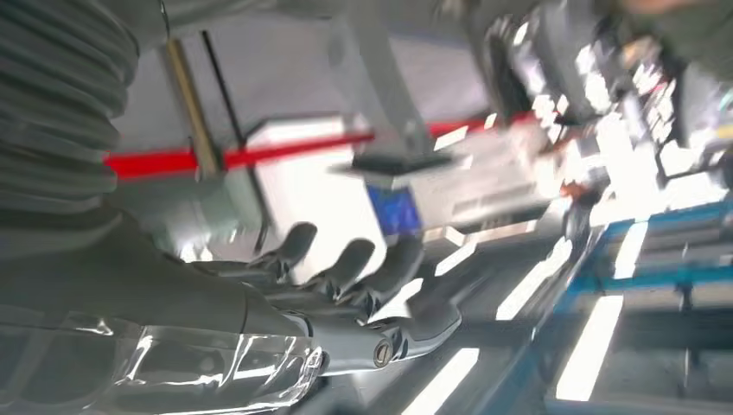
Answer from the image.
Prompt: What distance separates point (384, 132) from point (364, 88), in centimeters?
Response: 14.8

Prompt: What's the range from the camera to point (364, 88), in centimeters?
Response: 114.0

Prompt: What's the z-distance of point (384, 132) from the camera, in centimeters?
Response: 114.7

